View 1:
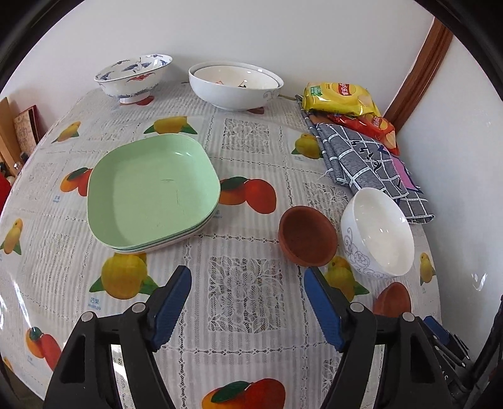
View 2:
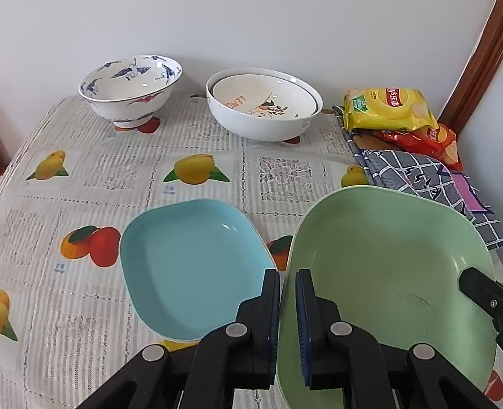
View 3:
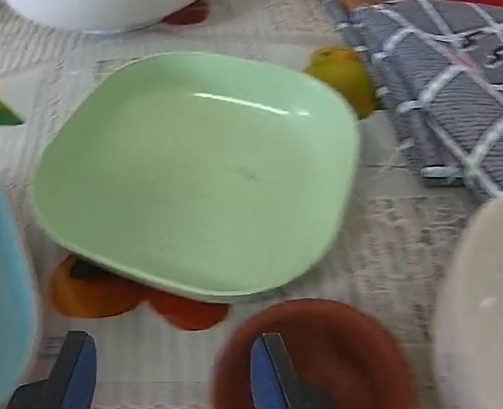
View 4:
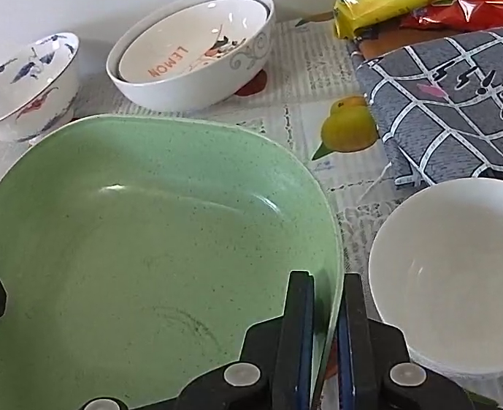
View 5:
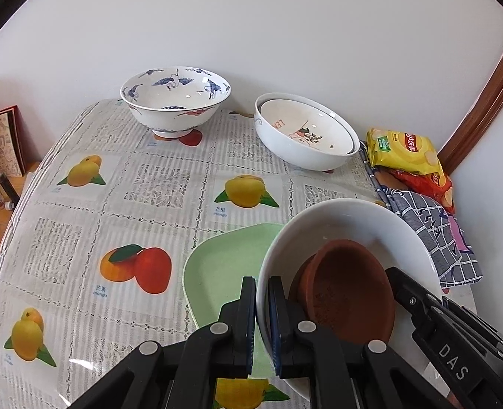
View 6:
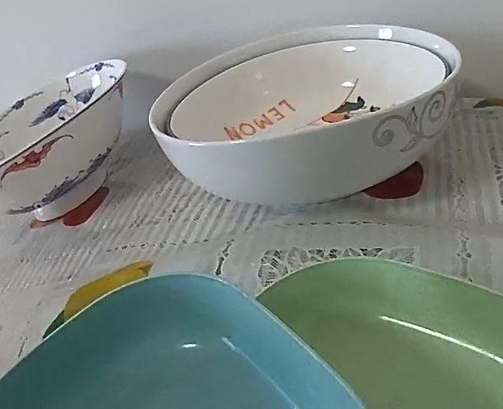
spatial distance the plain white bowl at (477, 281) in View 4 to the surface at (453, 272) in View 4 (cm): 1.7
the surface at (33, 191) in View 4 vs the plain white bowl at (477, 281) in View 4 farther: plain white bowl at (477, 281) in View 4
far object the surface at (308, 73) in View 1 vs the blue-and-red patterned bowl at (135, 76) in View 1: surface at (308, 73) in View 1
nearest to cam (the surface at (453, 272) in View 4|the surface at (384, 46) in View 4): surface at (453, 272) in View 4
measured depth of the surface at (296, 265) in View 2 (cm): 13.5
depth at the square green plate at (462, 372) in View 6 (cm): 16.8
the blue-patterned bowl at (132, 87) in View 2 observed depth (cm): 44.5
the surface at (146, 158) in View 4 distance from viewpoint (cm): 16.9
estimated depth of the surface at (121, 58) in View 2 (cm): 41.5
